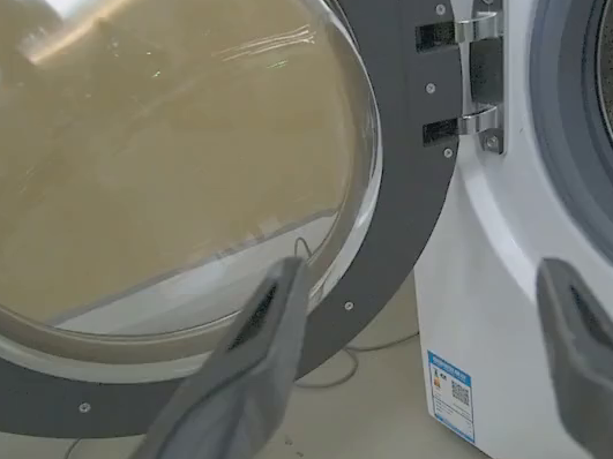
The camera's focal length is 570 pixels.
Between point (294, 10) and point (233, 110), what's the distance? Use centimetres. -> 7.6
Between point (416, 418) and point (434, 306), what's the distance? Use centimetres. -> 24.2
Between point (395, 95) and point (550, 134), what's the distance? Use centimetres. -> 13.4
